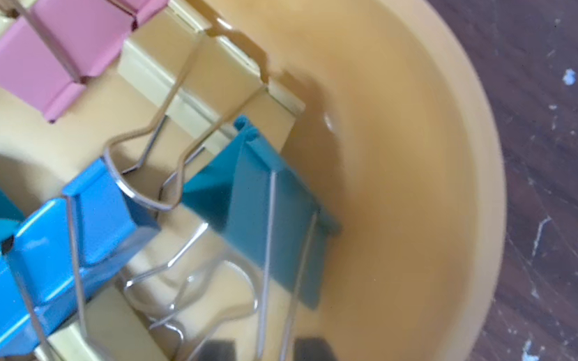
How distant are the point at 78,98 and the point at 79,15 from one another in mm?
28

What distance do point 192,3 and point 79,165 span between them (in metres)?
0.061

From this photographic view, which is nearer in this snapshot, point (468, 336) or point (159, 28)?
point (468, 336)

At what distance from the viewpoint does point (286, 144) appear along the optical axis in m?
0.156

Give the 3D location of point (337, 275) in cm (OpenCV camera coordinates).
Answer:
(1.3, 2.3, 13.8)

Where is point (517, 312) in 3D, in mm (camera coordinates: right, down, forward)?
(78, 41, 183)

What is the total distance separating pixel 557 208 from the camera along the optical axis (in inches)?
7.07

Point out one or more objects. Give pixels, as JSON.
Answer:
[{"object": "teal clip", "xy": [259, 214]}]

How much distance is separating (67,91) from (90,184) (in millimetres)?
27

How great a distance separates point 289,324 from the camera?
14.1cm

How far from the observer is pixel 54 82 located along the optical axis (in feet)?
0.422

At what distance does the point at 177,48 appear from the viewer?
13.3 cm

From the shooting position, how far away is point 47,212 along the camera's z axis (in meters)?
0.137

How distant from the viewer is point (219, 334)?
0.528 feet

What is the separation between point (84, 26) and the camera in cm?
12.7

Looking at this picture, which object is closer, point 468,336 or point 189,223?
point 468,336

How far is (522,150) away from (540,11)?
0.046 m

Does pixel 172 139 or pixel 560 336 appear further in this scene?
pixel 560 336
